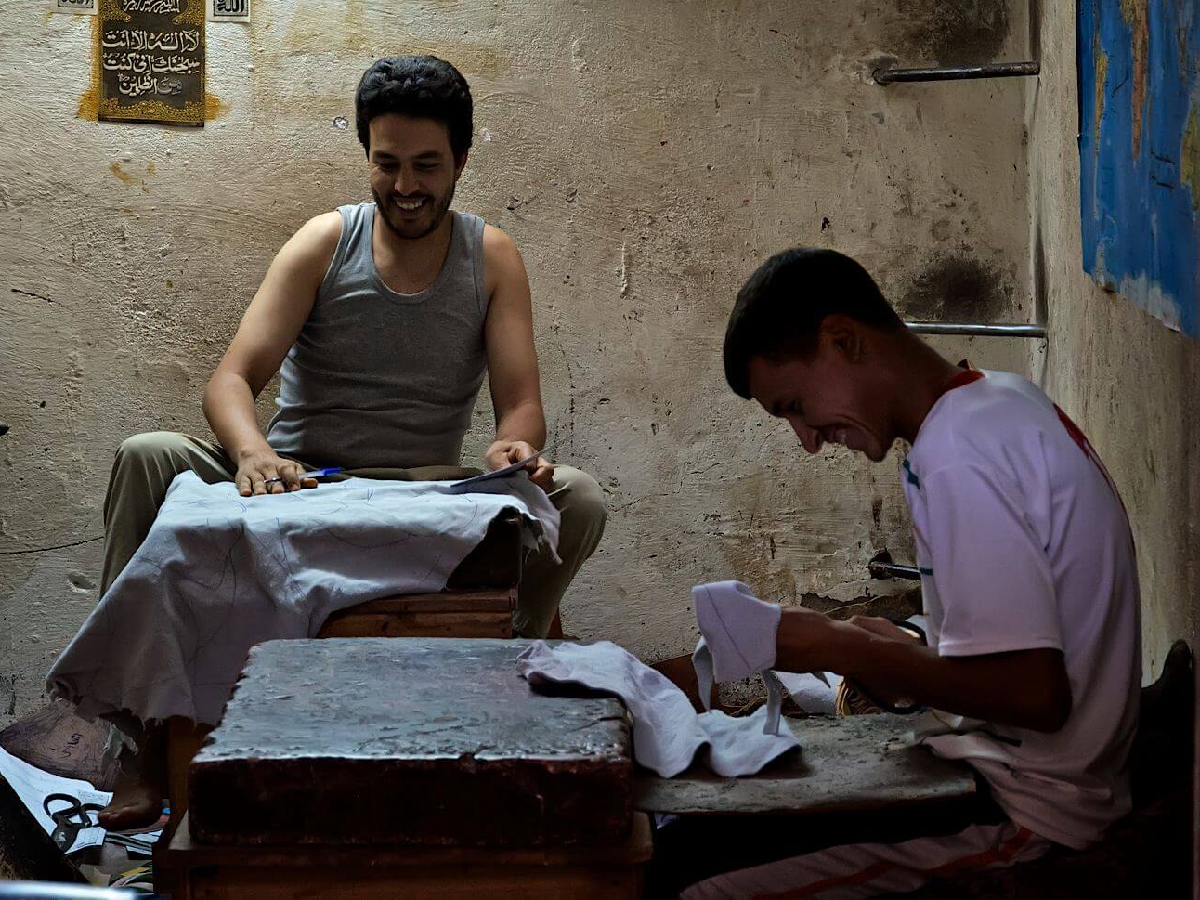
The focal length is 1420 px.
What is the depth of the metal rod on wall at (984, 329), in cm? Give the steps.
Edge pixels: (908, 328), (1046, 331)
True size ≈ 34.0 cm
Size in pixels = √((1046 - 908)² + (331 - 328)²) = 138 px
Depth = focal length × true size / size in pixels = 1420 × 34.0 / 138 = 349.9 cm
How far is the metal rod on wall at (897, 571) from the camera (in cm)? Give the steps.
Edge pixels: (867, 569), (920, 571)
True size ≈ 14.2 cm
Size in pixels = √((920 - 867)² + (571 - 569)²) = 53 px
Depth = focal length × true size / size in pixels = 1420 × 14.2 / 53 = 380.5 cm
